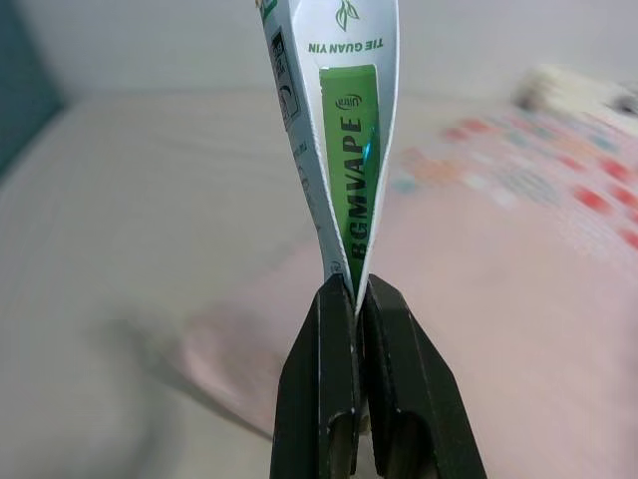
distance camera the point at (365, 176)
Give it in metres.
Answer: 0.121 meters.
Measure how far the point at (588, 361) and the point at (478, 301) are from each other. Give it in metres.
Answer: 0.094 meters.
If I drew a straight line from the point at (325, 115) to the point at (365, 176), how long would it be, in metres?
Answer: 0.023 meters.
